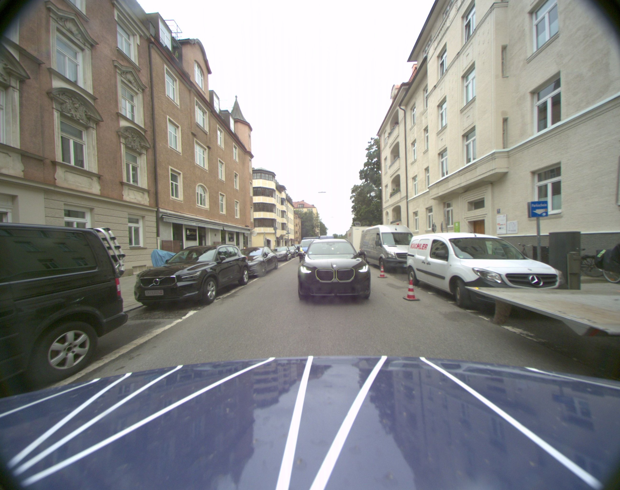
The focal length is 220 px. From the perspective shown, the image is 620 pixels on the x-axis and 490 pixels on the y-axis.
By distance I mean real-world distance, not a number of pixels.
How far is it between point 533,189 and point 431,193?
7801 millimetres

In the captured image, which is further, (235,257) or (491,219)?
(491,219)

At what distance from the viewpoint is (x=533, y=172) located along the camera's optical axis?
9.66 metres

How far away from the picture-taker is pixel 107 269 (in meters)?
3.49

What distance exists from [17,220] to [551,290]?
14.5 m

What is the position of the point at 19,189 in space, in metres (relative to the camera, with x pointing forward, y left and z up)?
(7.12, 9.54, 1.90)

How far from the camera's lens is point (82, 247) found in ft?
10.4

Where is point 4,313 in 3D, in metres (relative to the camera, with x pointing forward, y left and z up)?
(2.21, 3.11, -0.67)

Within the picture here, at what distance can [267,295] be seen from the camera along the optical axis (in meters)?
7.34

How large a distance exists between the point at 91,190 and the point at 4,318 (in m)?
10.2

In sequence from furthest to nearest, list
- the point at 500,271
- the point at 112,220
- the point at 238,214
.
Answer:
the point at 238,214 > the point at 112,220 > the point at 500,271

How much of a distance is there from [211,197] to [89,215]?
35.6 ft

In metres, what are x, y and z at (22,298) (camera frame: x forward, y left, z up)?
(2.31, 3.06, -0.54)

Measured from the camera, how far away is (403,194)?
25.0 metres

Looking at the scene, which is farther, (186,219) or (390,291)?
(186,219)

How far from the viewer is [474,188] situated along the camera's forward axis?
44.1 feet

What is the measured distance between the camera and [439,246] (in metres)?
5.97

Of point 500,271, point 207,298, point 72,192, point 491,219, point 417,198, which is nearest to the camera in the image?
point 500,271

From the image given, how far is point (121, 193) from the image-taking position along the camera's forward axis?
10.8 meters

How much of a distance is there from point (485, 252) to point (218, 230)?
20284 millimetres

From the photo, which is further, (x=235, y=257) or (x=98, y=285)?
(x=235, y=257)

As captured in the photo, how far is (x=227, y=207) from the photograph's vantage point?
76.1 feet

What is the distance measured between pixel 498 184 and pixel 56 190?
64.6ft
